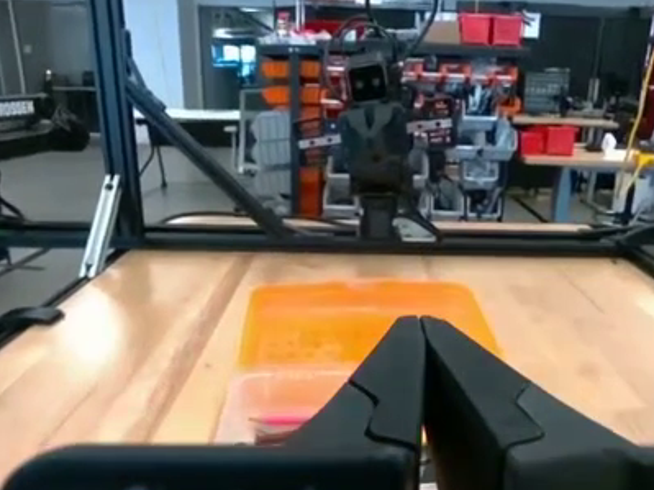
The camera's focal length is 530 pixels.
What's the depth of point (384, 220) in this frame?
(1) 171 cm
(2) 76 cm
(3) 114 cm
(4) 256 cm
2
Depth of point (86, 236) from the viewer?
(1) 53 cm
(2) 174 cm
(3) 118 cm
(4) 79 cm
4
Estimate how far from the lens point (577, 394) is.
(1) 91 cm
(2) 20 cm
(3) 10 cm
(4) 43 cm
4
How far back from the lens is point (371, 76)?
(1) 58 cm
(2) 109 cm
1
